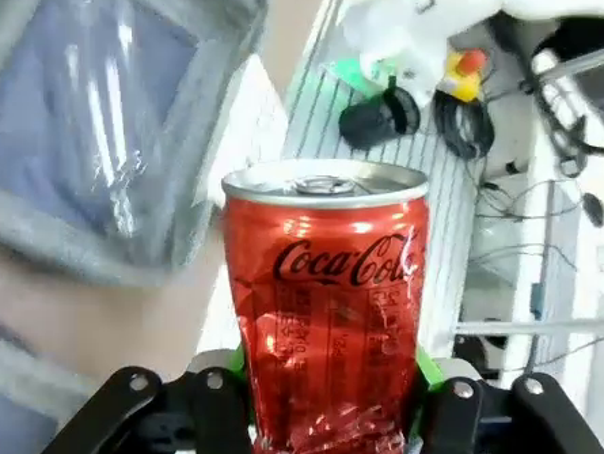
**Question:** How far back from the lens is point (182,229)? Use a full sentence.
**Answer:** Point (182,229) has a depth from the camera of 38.8 cm.

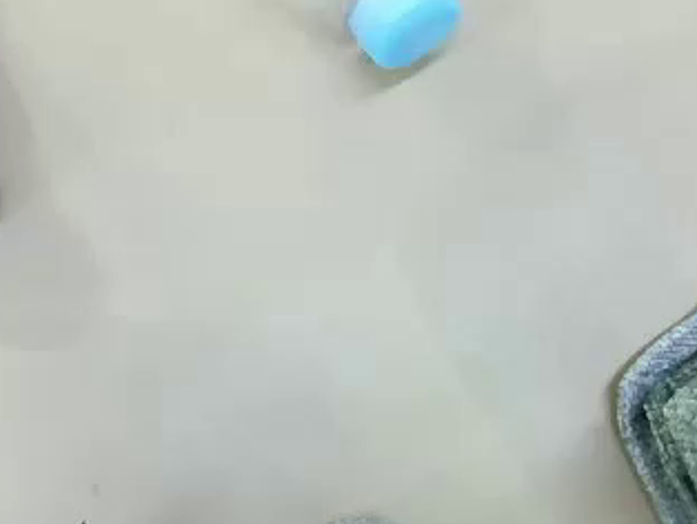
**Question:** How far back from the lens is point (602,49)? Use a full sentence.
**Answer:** Point (602,49) has a depth from the camera of 25.8 cm.

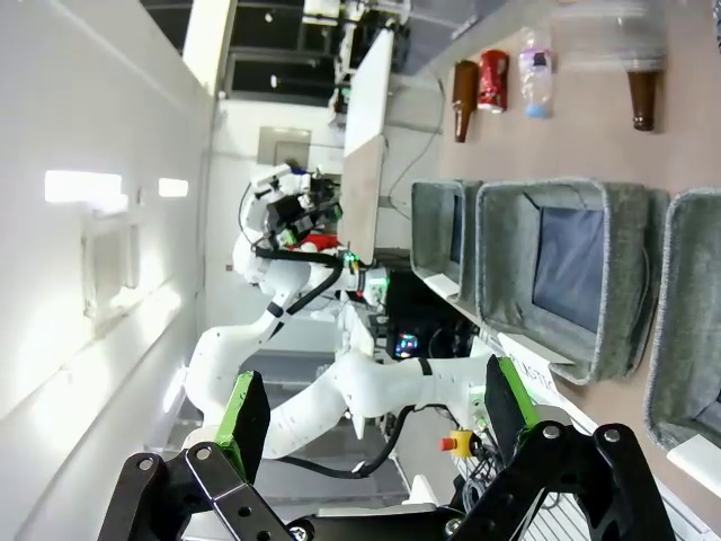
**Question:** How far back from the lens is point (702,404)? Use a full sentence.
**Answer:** Point (702,404) has a depth from the camera of 28.4 cm.

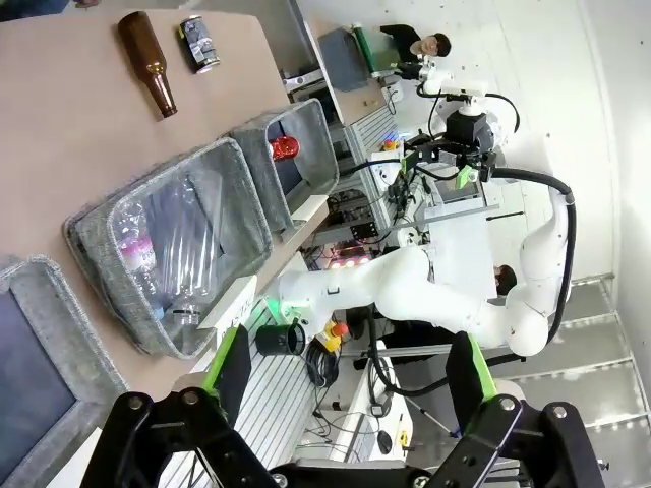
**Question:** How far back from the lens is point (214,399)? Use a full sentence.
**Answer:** Point (214,399) has a depth from the camera of 9.8 cm.

